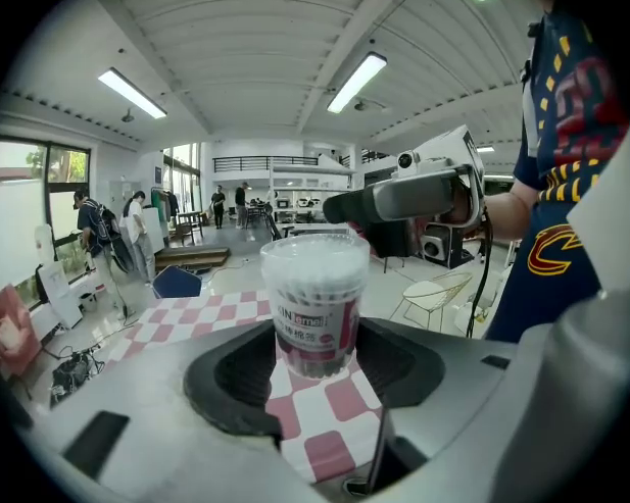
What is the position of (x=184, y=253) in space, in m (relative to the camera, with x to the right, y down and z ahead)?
(-2.743, 0.059, 2.685)

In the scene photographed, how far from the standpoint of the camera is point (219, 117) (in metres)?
2.08

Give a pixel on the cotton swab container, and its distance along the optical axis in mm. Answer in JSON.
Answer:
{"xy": [315, 295], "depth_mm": 64}

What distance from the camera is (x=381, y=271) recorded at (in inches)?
103.58

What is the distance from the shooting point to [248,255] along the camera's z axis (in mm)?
3232

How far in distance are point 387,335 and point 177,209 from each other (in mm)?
5128

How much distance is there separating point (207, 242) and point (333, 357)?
172.51 inches

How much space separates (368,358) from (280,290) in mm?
64

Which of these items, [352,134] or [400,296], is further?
[352,134]

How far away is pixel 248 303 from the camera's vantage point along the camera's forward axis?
53.4cm

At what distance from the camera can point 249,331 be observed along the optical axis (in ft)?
0.23

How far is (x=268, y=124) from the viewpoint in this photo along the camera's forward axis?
271.0 cm

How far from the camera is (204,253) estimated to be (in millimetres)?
2804

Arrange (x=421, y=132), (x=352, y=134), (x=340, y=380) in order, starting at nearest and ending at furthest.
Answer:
(x=340, y=380), (x=421, y=132), (x=352, y=134)

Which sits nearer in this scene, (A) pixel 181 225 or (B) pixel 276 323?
(B) pixel 276 323

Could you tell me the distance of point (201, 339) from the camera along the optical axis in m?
0.06

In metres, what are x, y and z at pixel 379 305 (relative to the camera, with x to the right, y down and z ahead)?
(0.794, 0.675, 1.775)

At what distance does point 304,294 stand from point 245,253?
3634 mm
